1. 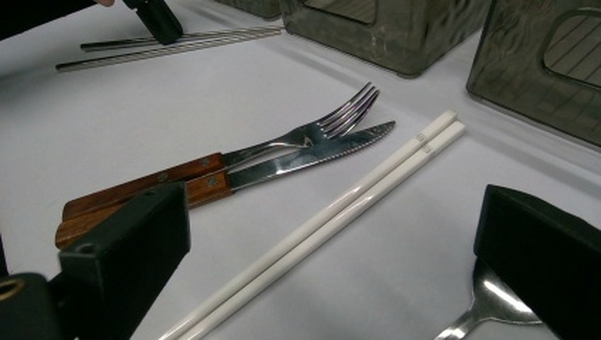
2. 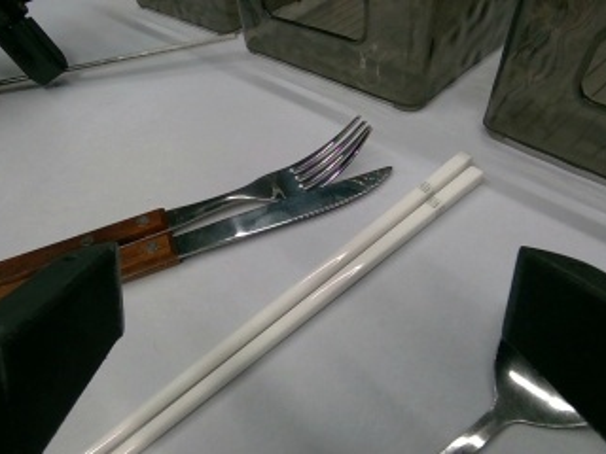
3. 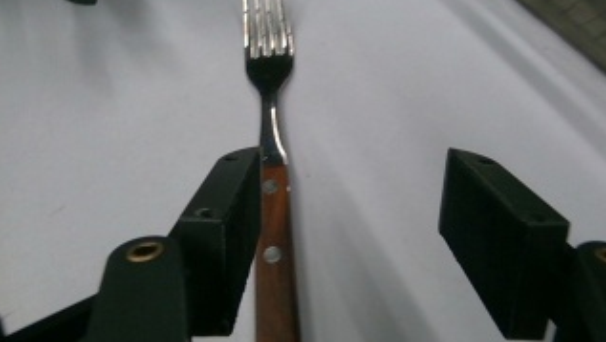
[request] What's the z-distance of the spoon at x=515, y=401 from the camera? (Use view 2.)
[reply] 12.9 cm.
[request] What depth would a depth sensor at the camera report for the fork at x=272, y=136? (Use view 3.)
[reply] 18.1 cm.
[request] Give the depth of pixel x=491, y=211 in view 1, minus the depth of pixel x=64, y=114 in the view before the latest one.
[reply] -19.4 cm.
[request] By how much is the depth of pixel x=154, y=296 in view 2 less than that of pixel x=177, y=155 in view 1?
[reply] 4.1 cm.
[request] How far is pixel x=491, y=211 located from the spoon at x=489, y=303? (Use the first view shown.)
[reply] 5.9 cm.
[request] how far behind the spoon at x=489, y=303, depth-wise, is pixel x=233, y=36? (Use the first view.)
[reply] 19.6 cm.
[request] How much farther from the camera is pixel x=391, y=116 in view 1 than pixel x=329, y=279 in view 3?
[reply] 4.8 cm.
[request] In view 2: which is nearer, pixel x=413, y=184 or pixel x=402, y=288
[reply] Pixel x=402, y=288.
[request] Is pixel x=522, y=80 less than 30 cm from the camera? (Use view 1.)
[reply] Yep.
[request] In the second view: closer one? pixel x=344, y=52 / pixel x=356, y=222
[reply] Pixel x=356, y=222.
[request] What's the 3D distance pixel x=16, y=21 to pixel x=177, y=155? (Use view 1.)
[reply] 43.8 cm.
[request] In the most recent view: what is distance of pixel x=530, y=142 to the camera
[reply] 16.5 cm.
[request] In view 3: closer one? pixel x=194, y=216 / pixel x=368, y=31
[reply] Pixel x=194, y=216.
